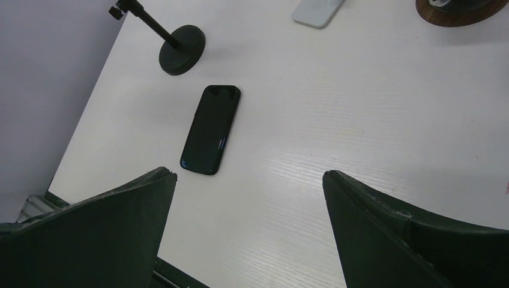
A person stands in front of the camera, facing it. Which of their hands, left or right, is farther from the black round disc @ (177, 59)?
(A) left (B) right
(A)
A crop window starts centred on the image; to bring it closer to the black round disc, should it slide right or left?
(A) left (B) right
(A)
